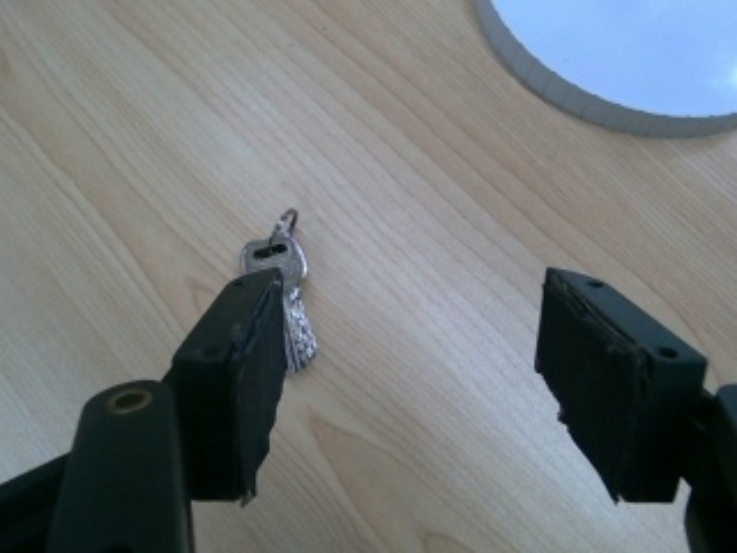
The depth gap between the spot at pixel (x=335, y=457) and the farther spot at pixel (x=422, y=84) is 0.047 metres.
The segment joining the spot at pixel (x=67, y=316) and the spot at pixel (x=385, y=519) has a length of 0.144 metres.
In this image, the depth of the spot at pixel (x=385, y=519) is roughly 0.177 metres.
